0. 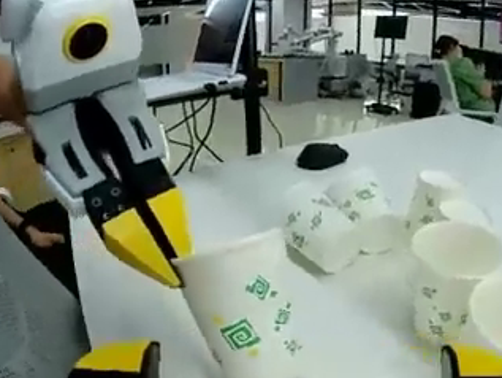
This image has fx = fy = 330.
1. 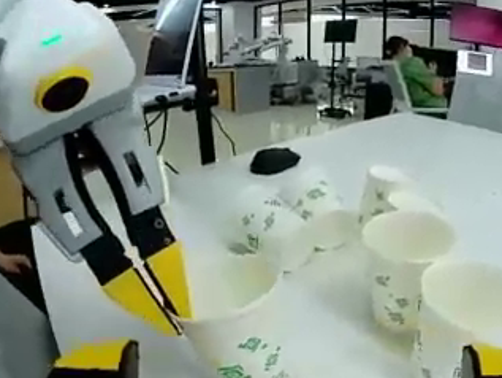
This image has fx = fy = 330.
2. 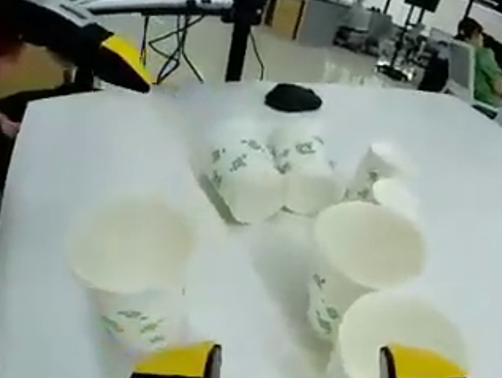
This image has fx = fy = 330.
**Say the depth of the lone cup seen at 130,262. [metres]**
0.16

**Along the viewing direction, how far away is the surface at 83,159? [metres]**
0.35

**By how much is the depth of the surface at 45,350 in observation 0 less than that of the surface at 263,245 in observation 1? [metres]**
0.12

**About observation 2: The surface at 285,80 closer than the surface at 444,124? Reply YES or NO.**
NO

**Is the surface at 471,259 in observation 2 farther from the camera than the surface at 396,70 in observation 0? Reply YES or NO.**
NO

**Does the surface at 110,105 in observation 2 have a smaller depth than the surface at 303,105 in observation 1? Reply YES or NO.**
YES

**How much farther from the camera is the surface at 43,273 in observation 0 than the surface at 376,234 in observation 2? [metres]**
0.08

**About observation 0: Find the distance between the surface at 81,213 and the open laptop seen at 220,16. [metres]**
0.60

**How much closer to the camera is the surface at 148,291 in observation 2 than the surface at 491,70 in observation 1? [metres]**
2.14

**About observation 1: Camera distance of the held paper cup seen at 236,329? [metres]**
0.16

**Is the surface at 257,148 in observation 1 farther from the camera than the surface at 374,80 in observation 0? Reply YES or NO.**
NO

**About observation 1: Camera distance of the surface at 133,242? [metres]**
0.18

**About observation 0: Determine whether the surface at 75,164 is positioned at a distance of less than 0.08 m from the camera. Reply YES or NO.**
NO

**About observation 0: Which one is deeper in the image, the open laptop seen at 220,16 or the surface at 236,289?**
open laptop seen at 220,16

